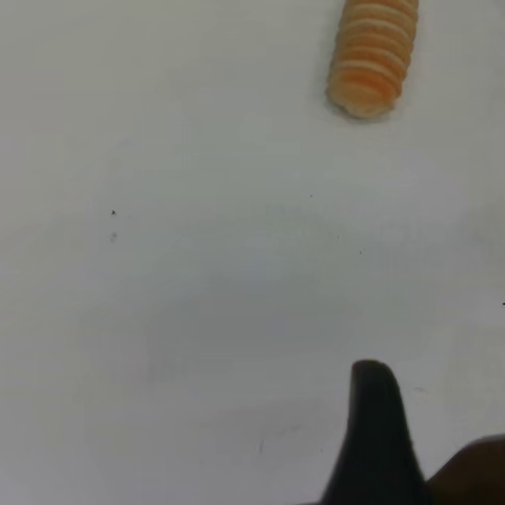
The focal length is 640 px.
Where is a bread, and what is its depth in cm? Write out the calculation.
Pixel: (377, 28)
Opposite edges: (336, 48), (408, 63)
Size in pixels = sqrt((408 - 336)^2 + (63 - 48)^2) = 74 px
Physical size: about 6.0 cm
Distance = focal length * physical size / size in pixels = 640 * 6.0 / 74 = 51.9 cm
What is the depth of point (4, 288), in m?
0.471
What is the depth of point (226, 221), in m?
0.494
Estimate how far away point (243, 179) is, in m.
0.511
